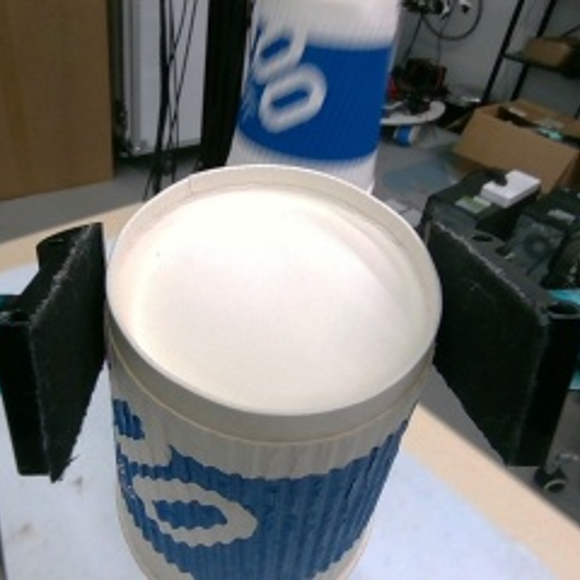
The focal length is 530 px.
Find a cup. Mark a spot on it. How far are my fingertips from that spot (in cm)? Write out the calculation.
Where the fingertips would meet: pixel (264, 319), depth ≈ 11.2 cm
Cup: pixel (267, 373), depth ≈ 8.3 cm
Ahead = object depth - fingertip depth = 8.3 - 11.2 = -2.9 cm
Right of the fingertips ≈ -0.2 cm
Down from the fingertips ≈ 0.7 cm
Total distance = sqrt(ahead^2 + right^2 + down^2) = sqrt((-2.9)^2 + (-0.2)^2 + 0.7^2) = 3.0 cm
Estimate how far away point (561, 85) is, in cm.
265.9
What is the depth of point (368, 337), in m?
0.088
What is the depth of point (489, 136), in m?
2.292
